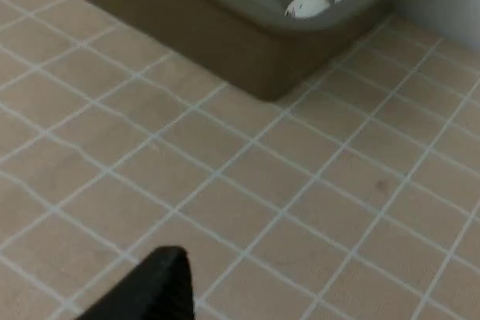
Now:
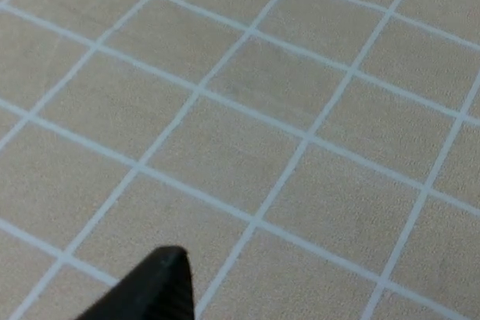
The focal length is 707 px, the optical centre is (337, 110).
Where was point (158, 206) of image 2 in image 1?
out of view
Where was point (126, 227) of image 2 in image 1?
out of view
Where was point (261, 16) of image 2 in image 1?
[211, 289]
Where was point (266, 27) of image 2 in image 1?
[213, 301]
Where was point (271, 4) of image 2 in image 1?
[221, 278]
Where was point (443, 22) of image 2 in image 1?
[361, 313]
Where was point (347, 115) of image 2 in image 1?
out of view
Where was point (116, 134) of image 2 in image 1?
out of view
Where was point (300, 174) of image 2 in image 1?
out of view
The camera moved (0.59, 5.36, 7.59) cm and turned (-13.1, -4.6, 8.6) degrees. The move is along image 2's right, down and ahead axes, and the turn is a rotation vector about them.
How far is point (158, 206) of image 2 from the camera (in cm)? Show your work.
In image 1: out of view, so can't triangulate
Depth ~ 24.5 cm
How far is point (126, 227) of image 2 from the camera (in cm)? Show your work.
In image 1: out of view, so can't triangulate
Depth ~ 23.9 cm
